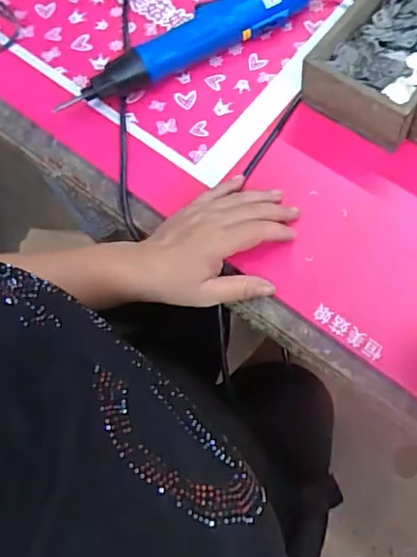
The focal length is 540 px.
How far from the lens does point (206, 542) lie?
0.755ft

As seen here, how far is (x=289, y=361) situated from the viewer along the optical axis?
0.659m

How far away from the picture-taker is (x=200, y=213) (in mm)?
440

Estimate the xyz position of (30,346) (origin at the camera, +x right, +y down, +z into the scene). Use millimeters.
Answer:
(-79, 28, 256)

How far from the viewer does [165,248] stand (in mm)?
431

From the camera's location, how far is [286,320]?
44.5 cm

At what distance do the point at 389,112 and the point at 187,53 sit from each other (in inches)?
7.94

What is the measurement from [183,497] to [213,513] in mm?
15

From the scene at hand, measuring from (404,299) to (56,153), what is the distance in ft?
1.129

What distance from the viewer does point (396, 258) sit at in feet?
1.462

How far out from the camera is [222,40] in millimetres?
509

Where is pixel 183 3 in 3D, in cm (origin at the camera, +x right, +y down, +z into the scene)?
(-2.6, -29.7, 55.6)

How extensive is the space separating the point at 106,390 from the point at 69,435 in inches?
1.32

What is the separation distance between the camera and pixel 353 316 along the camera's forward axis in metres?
0.435

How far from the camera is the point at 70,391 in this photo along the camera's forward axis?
0.246 m

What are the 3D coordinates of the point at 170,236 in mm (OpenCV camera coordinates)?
(-29, -35, 435)
